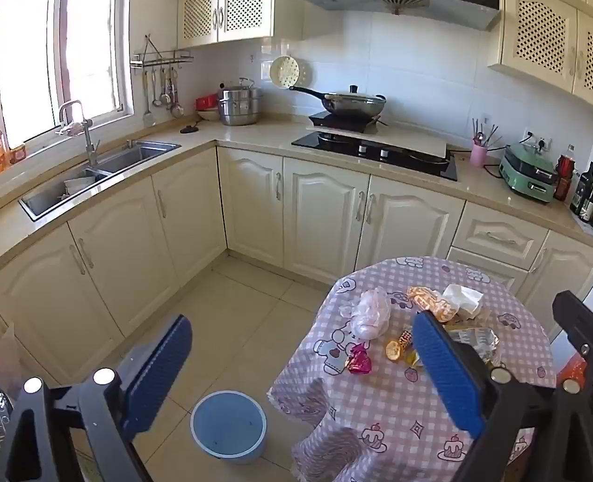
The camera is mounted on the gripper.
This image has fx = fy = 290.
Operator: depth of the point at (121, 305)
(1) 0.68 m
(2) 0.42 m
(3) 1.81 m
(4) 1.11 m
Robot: 4
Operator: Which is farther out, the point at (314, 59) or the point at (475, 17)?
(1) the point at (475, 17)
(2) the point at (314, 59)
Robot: 2
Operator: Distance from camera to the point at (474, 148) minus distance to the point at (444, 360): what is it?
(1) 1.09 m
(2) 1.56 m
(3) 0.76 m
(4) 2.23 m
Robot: 1
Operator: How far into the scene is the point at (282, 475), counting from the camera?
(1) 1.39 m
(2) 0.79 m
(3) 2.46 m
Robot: 2
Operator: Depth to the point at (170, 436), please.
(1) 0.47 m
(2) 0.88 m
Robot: 2
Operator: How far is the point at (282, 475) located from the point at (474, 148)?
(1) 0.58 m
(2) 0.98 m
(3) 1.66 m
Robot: 3
